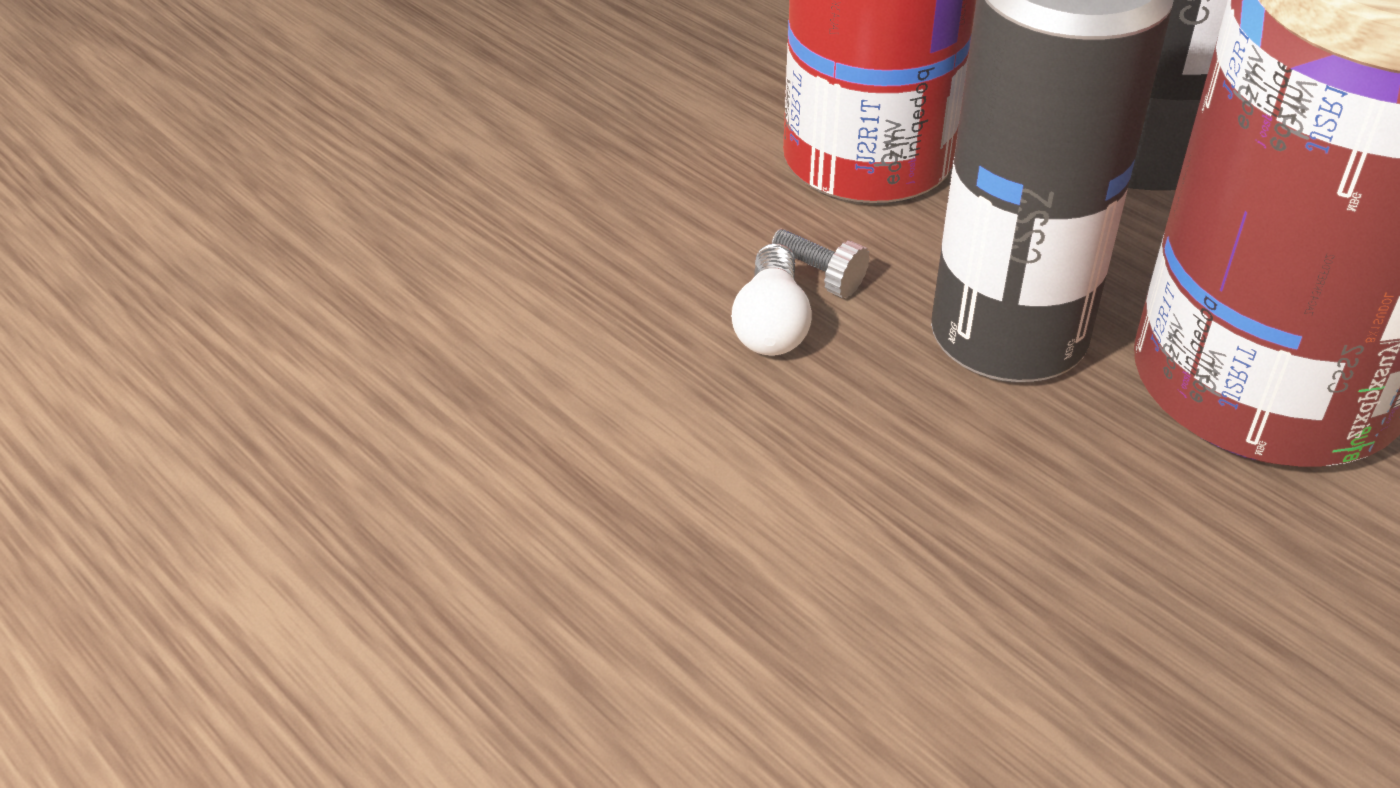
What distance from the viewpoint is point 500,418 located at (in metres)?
0.467

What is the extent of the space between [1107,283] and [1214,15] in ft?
0.323

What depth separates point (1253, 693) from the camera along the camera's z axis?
391 millimetres

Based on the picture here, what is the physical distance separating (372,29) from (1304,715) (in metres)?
0.468

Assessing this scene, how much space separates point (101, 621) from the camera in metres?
0.409

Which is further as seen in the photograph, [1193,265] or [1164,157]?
[1164,157]

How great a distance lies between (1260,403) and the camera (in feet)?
1.413

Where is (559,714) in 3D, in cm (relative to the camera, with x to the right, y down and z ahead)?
(-3.7, 8.5, 38.7)

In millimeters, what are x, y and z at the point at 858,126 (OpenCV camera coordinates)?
(57, -96, 521)

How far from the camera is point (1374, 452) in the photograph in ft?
1.464

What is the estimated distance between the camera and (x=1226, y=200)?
1.326 feet

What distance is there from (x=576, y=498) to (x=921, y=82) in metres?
0.194

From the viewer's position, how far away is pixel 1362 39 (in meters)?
0.354

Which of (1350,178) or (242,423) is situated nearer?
(1350,178)

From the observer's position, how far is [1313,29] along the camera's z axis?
36.2 cm

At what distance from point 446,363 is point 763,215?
0.135m

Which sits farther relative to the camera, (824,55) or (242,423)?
(824,55)
